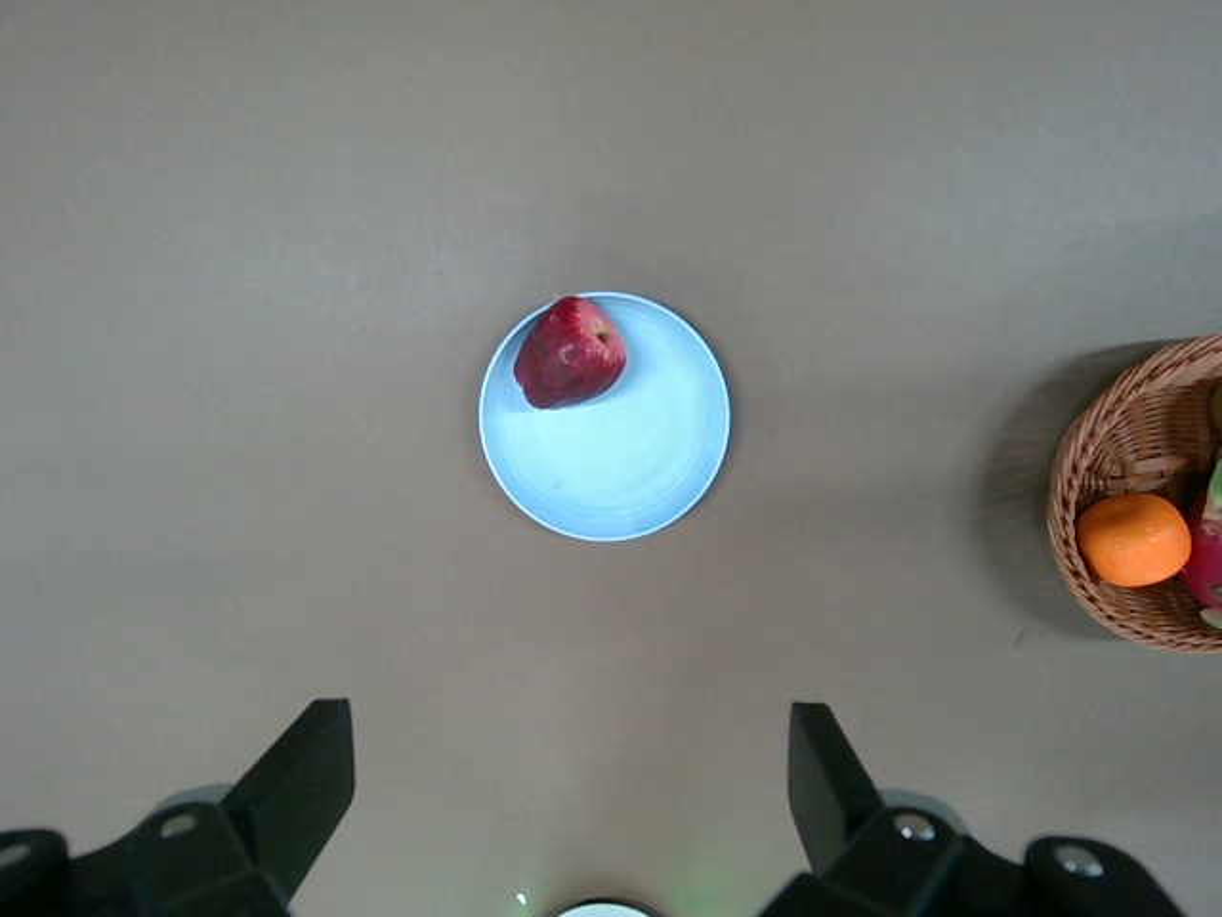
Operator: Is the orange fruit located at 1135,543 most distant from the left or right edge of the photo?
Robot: left
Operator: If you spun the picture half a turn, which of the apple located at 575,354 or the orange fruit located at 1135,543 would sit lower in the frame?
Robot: the apple
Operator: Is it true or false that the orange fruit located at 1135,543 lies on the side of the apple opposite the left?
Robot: true
